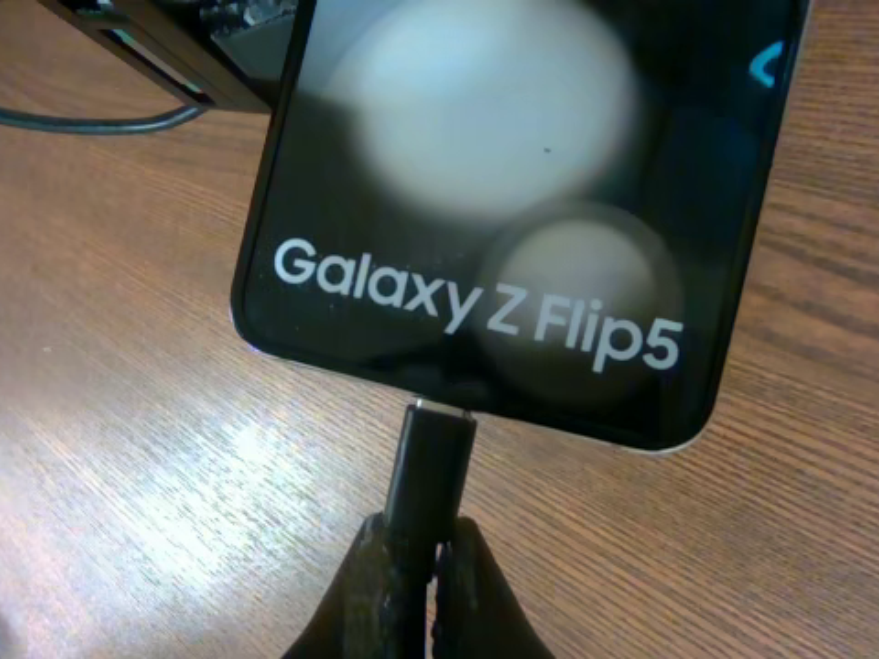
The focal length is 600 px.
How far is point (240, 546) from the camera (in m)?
0.24
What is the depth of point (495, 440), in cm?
18.6
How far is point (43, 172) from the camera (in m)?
0.38
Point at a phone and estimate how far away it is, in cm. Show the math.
Location: (517, 156)
Edge pixels: (273, 119), (753, 232)
Apparent span = √((753 − 273)² + (232 − 119)²) = 493 px
Physical span ≈ 7.0 cm
Distance = focal length × physical span ÷ apparent span = 600 × 7.0 ÷ 493 = 8.5 cm
